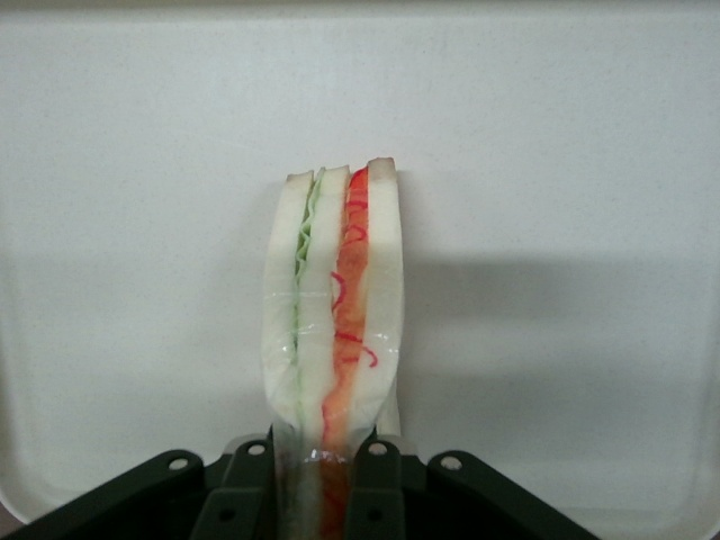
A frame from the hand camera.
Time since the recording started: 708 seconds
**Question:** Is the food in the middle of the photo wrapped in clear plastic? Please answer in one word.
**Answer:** Yes

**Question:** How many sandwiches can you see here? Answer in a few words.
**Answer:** Just one sandwich

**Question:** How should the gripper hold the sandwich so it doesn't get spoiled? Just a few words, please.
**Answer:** Gently, without squashing it

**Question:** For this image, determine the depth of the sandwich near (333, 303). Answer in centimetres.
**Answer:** 13.7cm

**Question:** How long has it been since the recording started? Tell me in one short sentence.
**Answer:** It has been 708 seconds since the recording started.

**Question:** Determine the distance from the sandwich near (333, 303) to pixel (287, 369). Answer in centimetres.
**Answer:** 2.5cm

